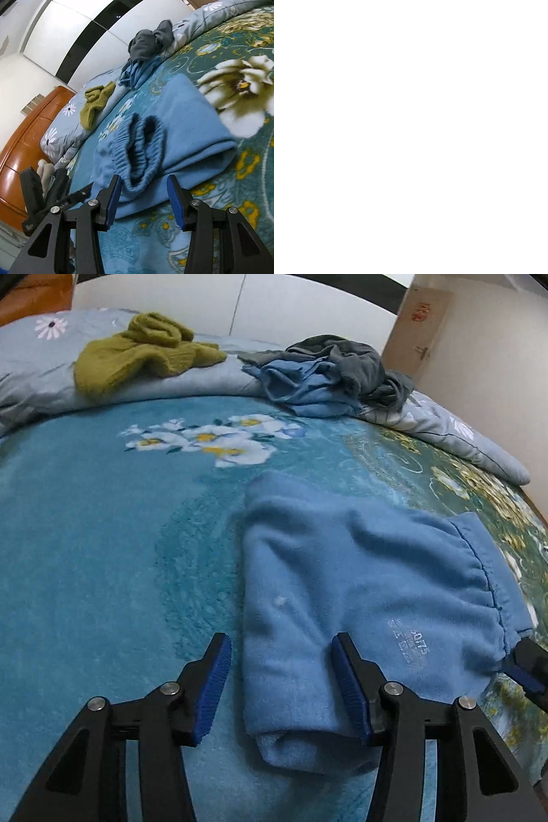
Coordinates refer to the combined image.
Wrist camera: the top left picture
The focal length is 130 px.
**Question:** Is the open waistband seen at (x=143, y=145) less than 94 millimetres away from where the picture was taken? Return a boolean.
**Answer:** false

**Question:** distance camera the spot at pixel (x=84, y=83)
Answer in mm. Just the number.
**Answer:** 1778

**Question:** Please tell me the depth of the spot at pixel (x=149, y=195) as seen from the camera. Answer in mm. Just the number.
**Answer:** 126

**Question:** I'd like the distance from the camera to the spot at pixel (x=76, y=193). Answer in mm. Just the number.
**Answer:** 180

**Question:** Give me the direct distance from the spot at pixel (x=149, y=195) to the open waistband seen at (x=143, y=145). Answer in mm. Just the number.
**Answer:** 55

